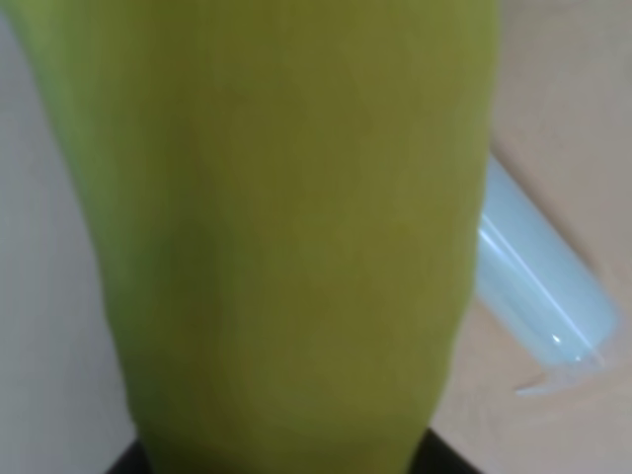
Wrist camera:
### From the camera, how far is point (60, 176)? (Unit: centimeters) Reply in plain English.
Depth: 27.4 centimeters.

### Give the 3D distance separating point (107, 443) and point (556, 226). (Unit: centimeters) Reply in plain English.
roughly 24.5 centimeters

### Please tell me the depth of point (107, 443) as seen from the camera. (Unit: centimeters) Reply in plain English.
About 28.5 centimeters from the camera.

